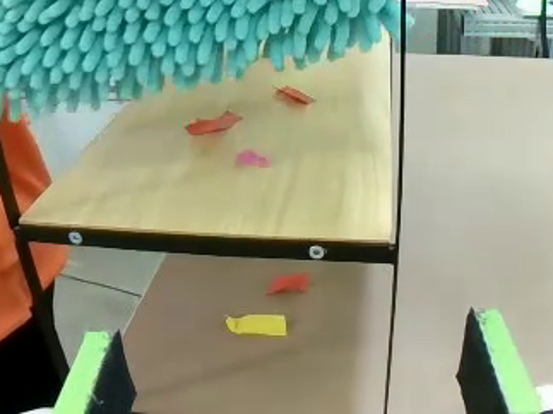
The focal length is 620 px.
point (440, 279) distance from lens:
0.517m
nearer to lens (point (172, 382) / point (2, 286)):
point (172, 382)
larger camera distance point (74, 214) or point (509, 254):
point (509, 254)
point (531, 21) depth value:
1.718m
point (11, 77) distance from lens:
0.304m
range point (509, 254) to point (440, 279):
0.077m
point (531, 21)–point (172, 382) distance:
1.686m
